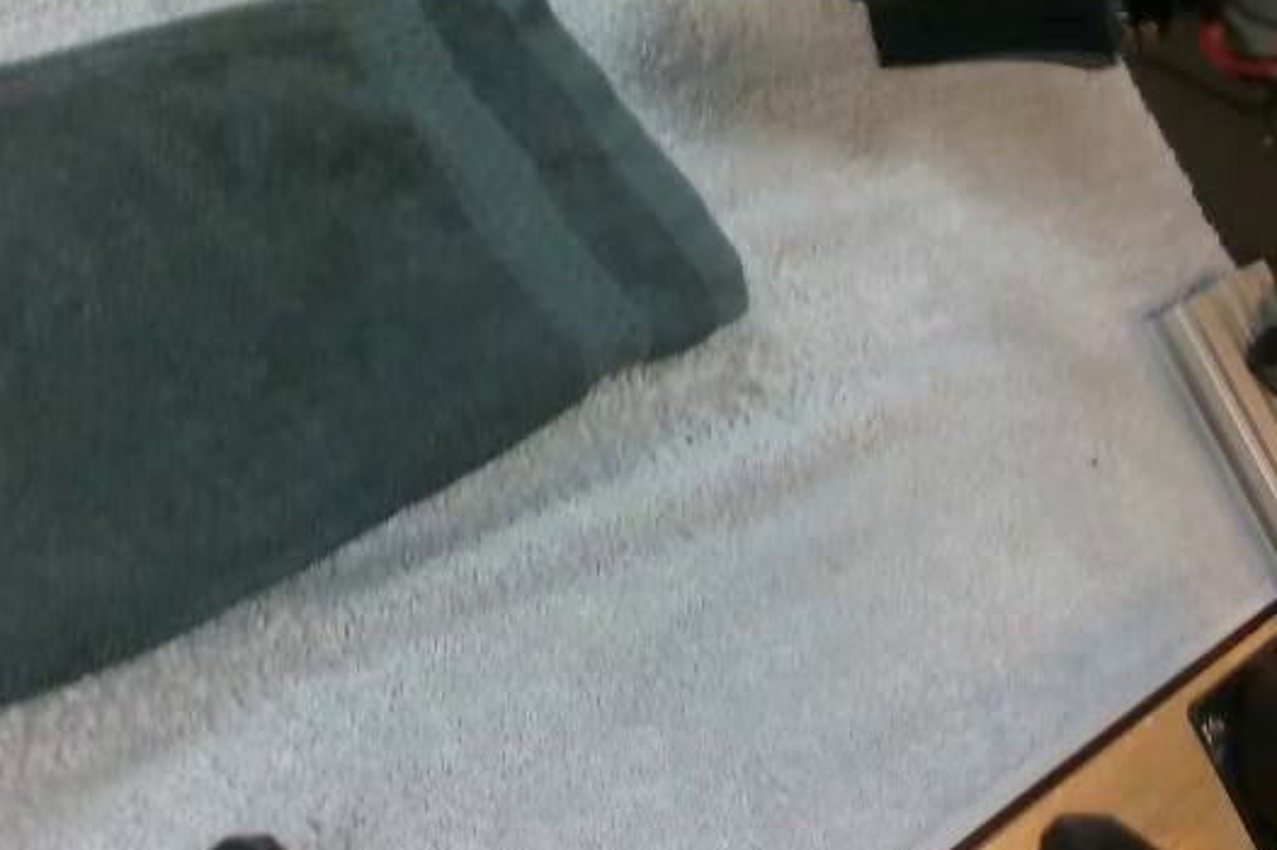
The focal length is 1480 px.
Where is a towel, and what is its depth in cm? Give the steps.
Position in the image: (176, 299)
Endpoints: (128, 38), (308, 562)
Size in pixels = √((308 - 128)² + (562 - 38)²) = 554 px
Physical size ≈ 15.0 cm
Distance from the camera = focal length × physical size / size in pixels = 1480 × 15.0 / 554 = 40.1 cm
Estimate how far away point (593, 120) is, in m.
0.475
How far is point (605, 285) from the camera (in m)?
0.455
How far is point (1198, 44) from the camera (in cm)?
109.9
